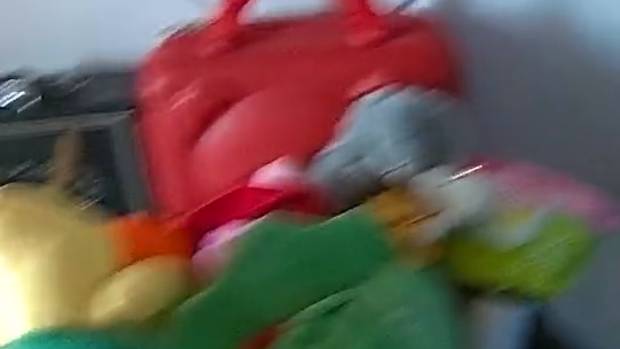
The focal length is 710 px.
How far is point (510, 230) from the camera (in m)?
0.47
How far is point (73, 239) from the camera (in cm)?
32.5
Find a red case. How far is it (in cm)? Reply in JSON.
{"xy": [234, 98], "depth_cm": 56.9}
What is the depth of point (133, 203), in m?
0.65
